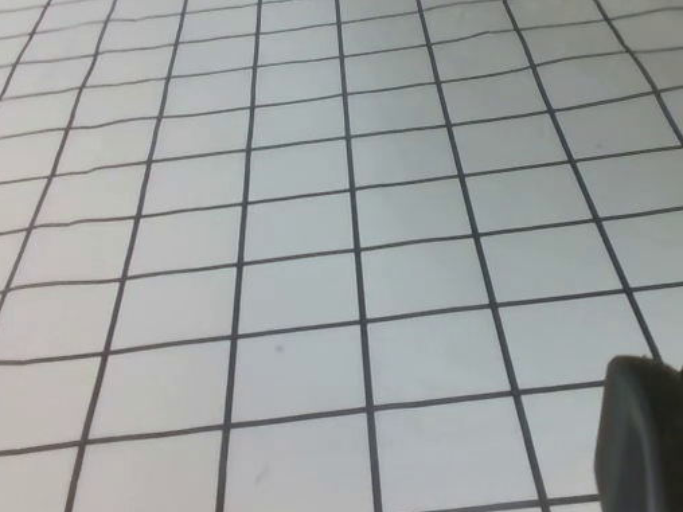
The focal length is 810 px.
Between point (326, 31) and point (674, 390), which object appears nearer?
point (674, 390)

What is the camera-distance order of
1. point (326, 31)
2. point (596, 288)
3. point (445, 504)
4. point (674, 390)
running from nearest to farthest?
point (674, 390)
point (445, 504)
point (596, 288)
point (326, 31)

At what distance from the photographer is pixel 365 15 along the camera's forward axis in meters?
0.479

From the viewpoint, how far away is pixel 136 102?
439mm

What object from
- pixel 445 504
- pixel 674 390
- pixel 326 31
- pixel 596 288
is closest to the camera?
pixel 674 390

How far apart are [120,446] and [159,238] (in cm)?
10.5

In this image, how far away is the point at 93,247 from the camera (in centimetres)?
35.4

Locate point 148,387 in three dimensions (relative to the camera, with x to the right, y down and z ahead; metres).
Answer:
(-0.069, 0.047, 0.294)

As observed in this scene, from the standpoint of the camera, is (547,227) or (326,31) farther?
(326,31)

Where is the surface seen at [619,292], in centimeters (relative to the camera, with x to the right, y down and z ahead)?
(10.2, 1.3, 30.0)

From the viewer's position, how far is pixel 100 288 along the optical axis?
0.335 metres

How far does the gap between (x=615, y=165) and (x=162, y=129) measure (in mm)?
220

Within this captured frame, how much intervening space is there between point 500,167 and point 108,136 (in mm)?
199

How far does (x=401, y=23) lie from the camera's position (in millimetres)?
467

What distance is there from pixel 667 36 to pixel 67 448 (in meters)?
0.346

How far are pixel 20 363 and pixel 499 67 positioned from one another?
0.878ft

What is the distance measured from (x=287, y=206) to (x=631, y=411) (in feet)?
0.881

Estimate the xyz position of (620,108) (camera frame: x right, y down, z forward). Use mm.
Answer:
(131, -69, 381)

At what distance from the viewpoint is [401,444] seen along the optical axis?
26.4 cm

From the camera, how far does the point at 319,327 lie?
305mm

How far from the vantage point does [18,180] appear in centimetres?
39.8

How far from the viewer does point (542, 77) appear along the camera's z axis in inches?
16.08
